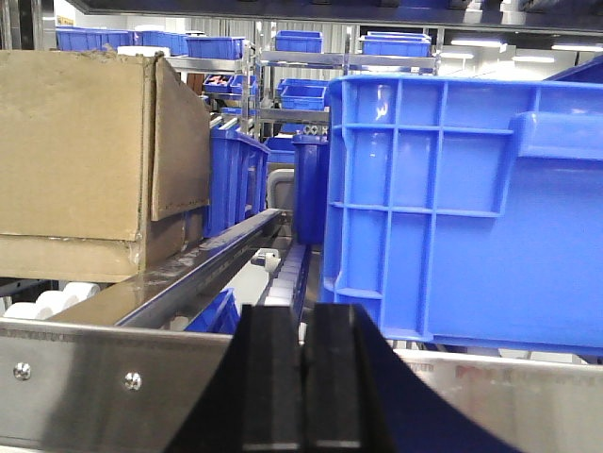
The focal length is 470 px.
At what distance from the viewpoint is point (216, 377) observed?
0.09m

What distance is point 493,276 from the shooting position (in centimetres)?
31.1

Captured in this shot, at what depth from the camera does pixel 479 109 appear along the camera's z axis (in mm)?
297

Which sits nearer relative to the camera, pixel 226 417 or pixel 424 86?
pixel 226 417

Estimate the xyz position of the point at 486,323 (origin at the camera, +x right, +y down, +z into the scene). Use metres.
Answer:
(0.124, 0.076, 0.316)

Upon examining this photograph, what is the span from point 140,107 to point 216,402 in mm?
363

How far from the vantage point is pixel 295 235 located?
75.1cm

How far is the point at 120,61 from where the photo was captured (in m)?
0.39

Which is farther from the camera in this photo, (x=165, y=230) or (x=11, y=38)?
(x=11, y=38)

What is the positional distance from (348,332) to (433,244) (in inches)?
8.78

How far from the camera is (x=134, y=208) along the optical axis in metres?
0.40

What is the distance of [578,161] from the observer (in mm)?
296

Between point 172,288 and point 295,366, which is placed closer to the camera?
point 295,366

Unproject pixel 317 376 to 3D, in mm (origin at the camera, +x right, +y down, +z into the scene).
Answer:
(2, 31, 86)

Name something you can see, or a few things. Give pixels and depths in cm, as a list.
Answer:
- stacked boxes (84,150): 39.4 cm
- large blue plastic bin (462,209): 30.5 cm
- steel lip (84,368): 24.2 cm

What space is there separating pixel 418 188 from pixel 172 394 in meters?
0.19

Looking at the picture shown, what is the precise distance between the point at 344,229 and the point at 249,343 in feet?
0.72

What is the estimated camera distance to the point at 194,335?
234 mm
